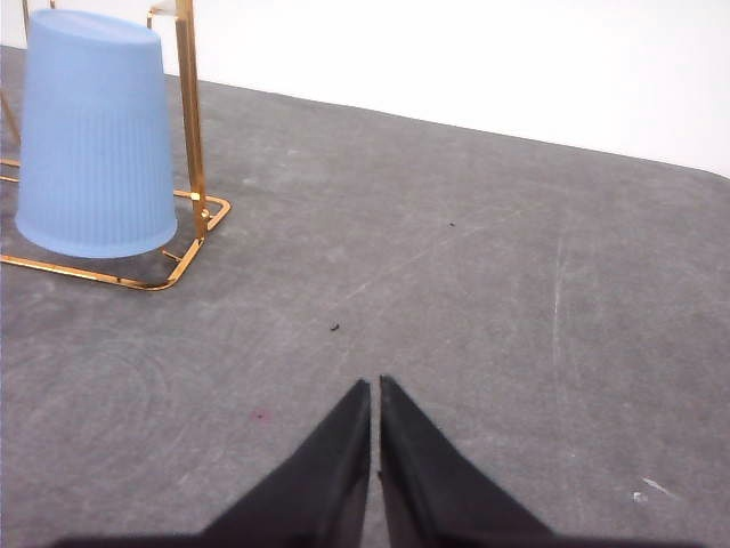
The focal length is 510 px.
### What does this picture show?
It shows an upside-down light blue ribbed container beside a copper-coloured metal frame on a worn grey surface, with the dark gripper fingers in the foreground.

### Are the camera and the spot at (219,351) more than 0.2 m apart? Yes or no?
yes

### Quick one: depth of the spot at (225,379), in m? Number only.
0.268

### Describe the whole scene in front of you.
A mostly bare, dark grey surface with scuffs and small specks stretches out in front of a white background. On the left, a light blue ribbed plastic cup or bucket sits upside down by a copper-coloured wire frame. The dark tips of my gripper show at the bottom of the view.

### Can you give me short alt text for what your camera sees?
Upturned blue container and copper-coloured wire frame on grey surface

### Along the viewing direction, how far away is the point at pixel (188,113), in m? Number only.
0.313

